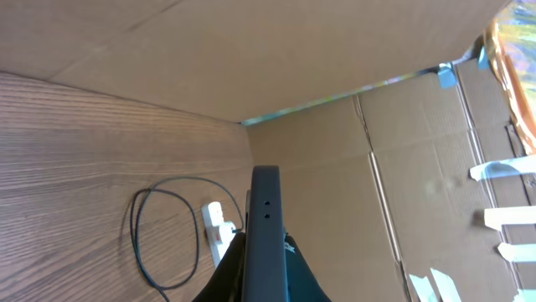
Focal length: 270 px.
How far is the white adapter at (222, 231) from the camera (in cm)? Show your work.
Actual size ≈ 7.0 cm
Edges: (208, 236), (234, 229)
Apparent size = √((234 − 208)² + (236 − 229)²) = 27 px
Depth = focal length × actual size / apparent size = 270 × 7.0 / 27 = 70.0 cm
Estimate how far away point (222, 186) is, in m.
0.831
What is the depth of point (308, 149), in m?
1.023
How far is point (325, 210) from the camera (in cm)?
99.6
